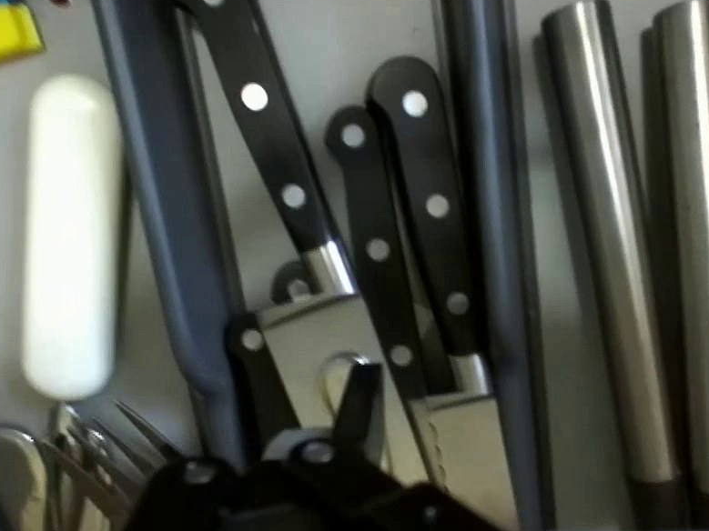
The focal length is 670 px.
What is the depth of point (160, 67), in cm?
21.3
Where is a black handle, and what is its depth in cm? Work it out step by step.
Position in the image: (407, 103)
Edge pixels: (394, 59), (480, 350)
Size in pixels = √((480 − 394)² + (350 − 59)²) = 303 px
True size ≈ 9.9 cm
Distance = focal length × true size ÷ size in pixels = 670 × 9.9 ÷ 303 = 21.9 cm
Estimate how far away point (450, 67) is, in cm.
22.1
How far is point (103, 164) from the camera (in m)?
0.22
